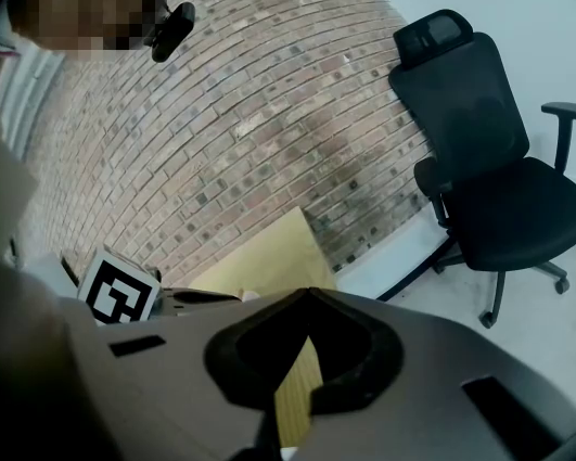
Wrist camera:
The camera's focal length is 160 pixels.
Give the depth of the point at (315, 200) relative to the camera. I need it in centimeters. 63.3
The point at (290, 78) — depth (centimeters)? 45.5
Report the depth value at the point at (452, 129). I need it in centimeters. 36.8
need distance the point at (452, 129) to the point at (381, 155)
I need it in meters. 0.325
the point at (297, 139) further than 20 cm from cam Yes.
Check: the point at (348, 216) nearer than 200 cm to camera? Yes.
